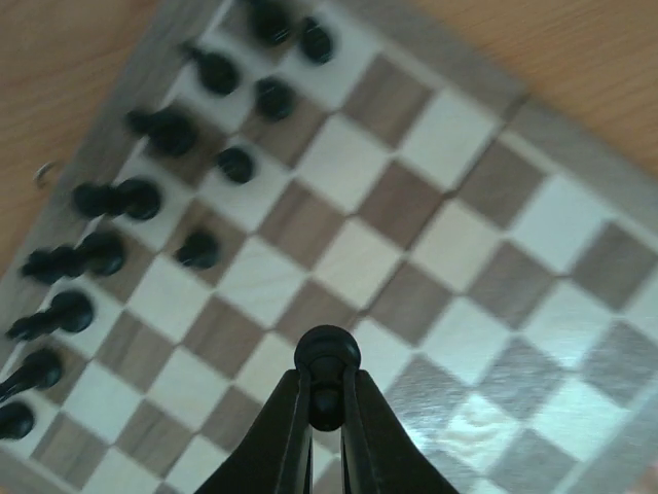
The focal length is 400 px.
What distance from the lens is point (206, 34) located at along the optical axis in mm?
163

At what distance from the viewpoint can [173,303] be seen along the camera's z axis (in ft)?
0.583

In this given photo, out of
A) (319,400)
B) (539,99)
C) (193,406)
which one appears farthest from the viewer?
(193,406)

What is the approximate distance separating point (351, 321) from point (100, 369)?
11.8 cm

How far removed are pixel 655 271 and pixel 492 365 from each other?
7.7 centimetres

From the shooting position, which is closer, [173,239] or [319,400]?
[319,400]

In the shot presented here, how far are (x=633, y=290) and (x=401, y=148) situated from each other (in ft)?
0.372

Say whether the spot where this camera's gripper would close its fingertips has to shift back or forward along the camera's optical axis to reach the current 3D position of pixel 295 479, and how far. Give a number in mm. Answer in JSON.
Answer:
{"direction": "back", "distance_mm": 32}

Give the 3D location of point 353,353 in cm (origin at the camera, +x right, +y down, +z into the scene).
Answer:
(0.7, 2.5, 9.5)

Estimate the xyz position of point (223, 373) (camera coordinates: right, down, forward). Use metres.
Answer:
(-0.045, 0.055, 0.180)

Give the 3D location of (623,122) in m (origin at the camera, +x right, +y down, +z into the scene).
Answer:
(0.135, -0.057, 0.180)

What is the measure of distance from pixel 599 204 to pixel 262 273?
0.142m

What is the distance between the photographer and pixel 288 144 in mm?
166

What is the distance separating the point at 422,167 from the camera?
164mm

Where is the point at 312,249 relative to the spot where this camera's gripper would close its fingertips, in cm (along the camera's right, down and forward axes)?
(-0.6, -3.4, 7.5)

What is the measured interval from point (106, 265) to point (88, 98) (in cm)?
8.7

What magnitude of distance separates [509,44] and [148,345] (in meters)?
0.212

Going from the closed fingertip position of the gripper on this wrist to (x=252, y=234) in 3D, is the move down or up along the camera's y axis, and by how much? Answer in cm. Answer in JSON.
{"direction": "up", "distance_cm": 4.1}

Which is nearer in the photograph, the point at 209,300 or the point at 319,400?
the point at 319,400

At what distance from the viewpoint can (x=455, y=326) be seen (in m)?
0.171

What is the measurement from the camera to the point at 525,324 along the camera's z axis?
0.556 ft

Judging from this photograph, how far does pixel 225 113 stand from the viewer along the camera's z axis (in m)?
0.166

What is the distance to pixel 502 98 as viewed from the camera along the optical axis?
0.521ft

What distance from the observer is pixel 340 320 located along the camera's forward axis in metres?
0.173

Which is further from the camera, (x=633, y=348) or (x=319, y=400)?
(x=633, y=348)

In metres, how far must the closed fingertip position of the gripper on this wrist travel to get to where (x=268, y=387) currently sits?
0.092

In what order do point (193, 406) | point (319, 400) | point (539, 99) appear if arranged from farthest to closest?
point (193, 406)
point (539, 99)
point (319, 400)
